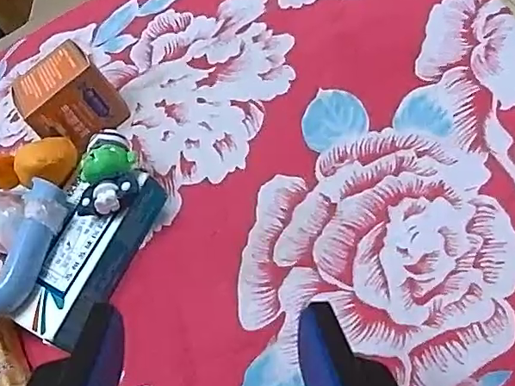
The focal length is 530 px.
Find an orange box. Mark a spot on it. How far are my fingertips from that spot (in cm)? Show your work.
Where the fingertips would meet: at (212, 329), depth: about 12.9 cm
Orange box: at (65, 95), depth: about 27.6 cm
Ahead = object depth - fingertip depth = 27.6 - 12.9 = 14.7 cm
Right of the fingertips: about -7.8 cm
Down from the fingertips: about -8.4 cm
Straight-line distance = sqrt(ahead^2 + right^2 + down^2) = sqrt(14.7^2 + (-7.8)^2 + (-8.4)^2) = 18.6 cm
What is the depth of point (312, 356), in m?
0.11
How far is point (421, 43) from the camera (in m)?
0.24
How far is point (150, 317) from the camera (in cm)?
21.8
